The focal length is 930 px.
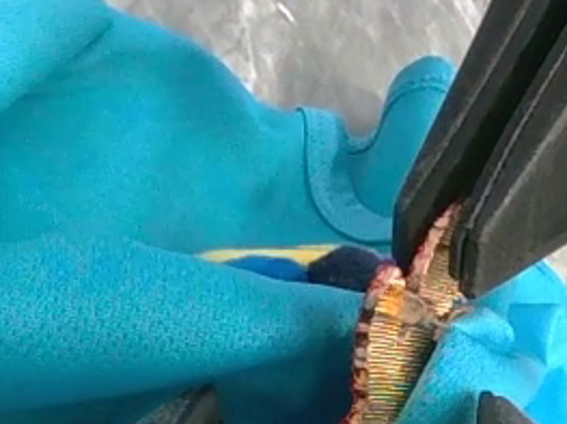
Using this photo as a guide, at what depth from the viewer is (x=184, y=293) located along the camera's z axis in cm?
13.5

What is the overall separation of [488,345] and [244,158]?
0.450ft

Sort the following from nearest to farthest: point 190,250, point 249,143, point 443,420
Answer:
point 443,420
point 190,250
point 249,143

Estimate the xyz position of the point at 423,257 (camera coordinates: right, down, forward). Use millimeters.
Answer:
(22, 7, 141)

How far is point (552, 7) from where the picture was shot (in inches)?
5.74

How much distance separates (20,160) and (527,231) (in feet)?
0.416

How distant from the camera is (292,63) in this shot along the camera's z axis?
0.330 metres

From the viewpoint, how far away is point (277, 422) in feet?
0.497

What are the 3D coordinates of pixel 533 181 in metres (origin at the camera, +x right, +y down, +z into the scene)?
(0.038, -0.005, 0.140)

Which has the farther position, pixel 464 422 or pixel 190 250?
pixel 190 250

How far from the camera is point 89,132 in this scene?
24.1cm

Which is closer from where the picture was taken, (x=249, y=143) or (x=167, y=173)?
(x=167, y=173)

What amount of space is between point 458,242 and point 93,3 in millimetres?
142

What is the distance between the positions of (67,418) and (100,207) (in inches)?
3.46

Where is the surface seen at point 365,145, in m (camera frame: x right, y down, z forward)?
(0.028, -0.022, 0.315)

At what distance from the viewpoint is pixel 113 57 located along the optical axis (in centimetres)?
25.5

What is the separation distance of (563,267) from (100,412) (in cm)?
30.5

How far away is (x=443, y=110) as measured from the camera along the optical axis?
0.148m

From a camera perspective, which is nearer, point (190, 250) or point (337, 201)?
point (190, 250)

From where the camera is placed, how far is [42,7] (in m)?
0.229

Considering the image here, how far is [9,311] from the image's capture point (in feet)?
0.410

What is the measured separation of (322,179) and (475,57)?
146mm

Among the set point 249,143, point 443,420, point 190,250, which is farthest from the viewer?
point 249,143
